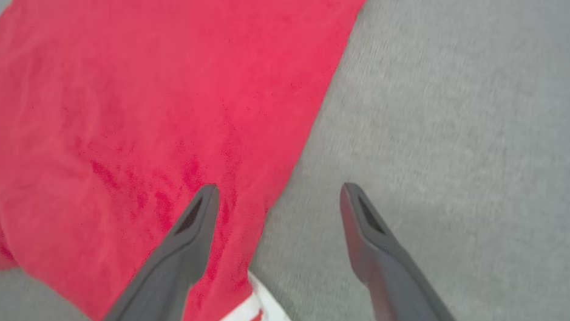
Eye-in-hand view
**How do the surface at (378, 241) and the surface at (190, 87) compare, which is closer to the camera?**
The surface at (378, 241)

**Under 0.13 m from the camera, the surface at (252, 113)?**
No

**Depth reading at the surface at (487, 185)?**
Approximately 0.205 m

